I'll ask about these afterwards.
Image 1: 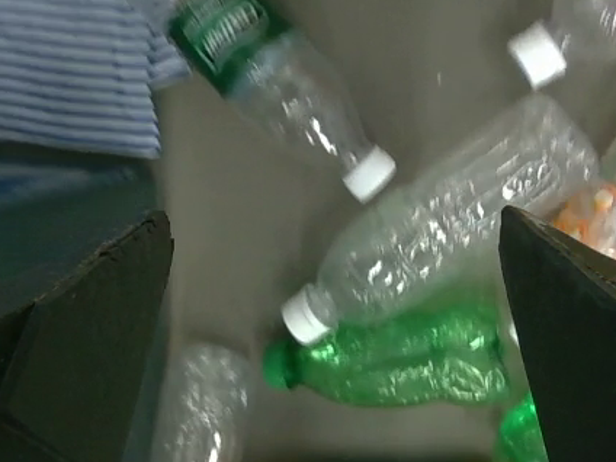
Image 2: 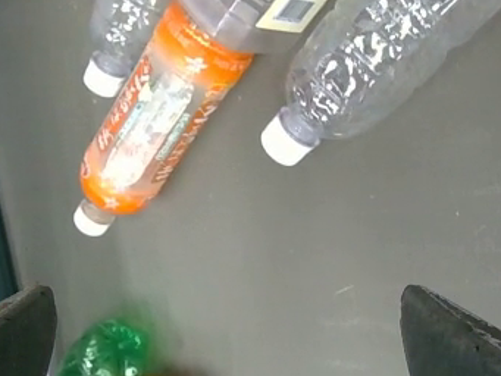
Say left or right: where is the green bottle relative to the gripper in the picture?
Left
